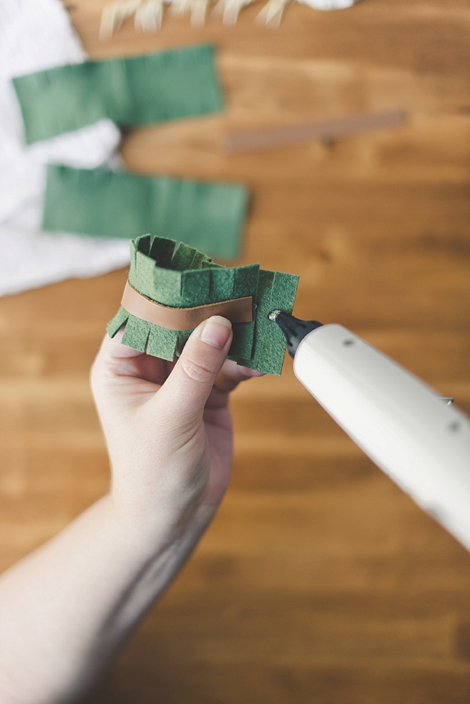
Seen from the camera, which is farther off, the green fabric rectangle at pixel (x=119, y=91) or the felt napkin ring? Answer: My answer is the green fabric rectangle.
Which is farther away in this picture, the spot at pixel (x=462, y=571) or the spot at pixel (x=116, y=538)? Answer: The spot at pixel (x=462, y=571) is further.
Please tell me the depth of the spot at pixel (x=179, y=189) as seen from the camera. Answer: Estimated at 0.520 m.
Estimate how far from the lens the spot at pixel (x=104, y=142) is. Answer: 0.523 m.
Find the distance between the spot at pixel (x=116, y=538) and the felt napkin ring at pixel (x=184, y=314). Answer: Around 0.155 m, point to point.
